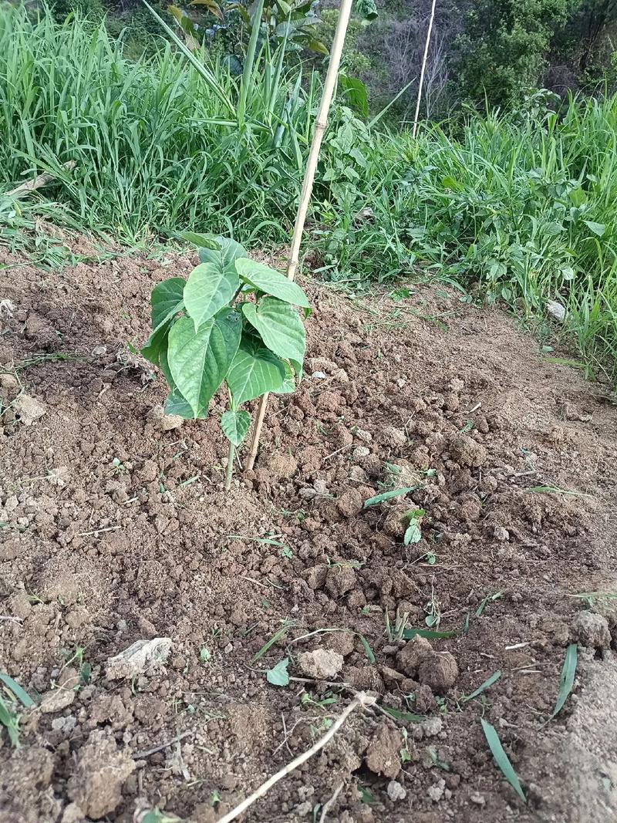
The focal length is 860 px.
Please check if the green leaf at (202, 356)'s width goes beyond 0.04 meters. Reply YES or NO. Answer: YES
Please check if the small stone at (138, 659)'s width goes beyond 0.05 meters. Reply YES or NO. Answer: NO
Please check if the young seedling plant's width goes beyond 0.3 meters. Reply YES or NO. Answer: NO
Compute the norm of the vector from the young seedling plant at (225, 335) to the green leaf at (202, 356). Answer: approx. 0.038 meters
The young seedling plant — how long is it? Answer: approx. 0.299 meters
